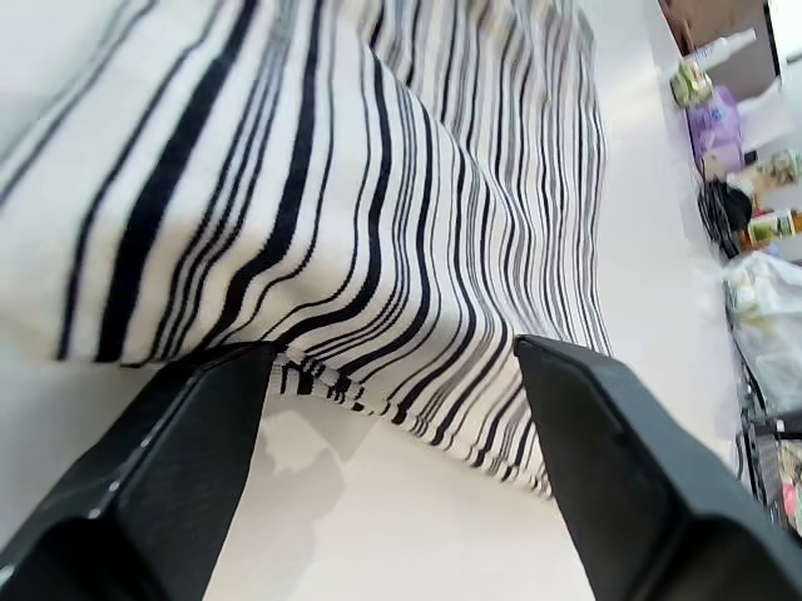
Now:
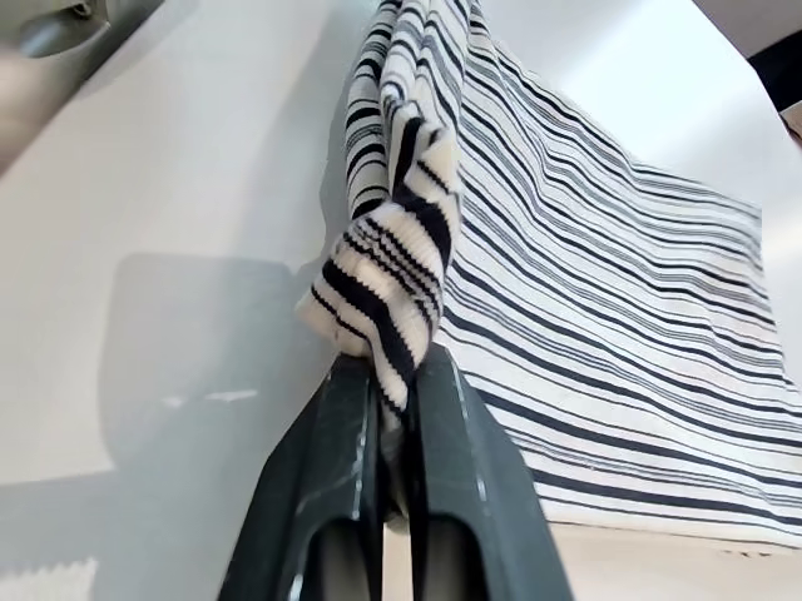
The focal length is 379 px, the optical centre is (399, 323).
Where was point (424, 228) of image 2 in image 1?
moved
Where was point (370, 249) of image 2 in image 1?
moved
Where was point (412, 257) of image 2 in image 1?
moved
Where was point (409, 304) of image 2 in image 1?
moved
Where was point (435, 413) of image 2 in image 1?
moved
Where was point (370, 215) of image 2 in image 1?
moved
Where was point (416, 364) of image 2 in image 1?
moved
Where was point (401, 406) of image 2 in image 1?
moved
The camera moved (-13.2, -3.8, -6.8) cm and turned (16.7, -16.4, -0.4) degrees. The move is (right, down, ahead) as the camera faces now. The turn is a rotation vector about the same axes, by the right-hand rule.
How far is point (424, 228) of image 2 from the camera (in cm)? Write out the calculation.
Match in image 1: it moved, so can't triangulate
Depth by eye ~ 7.0 cm
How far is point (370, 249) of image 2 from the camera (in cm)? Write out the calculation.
Match in image 1: it moved, so can't triangulate
Depth by eye ~ 6.8 cm
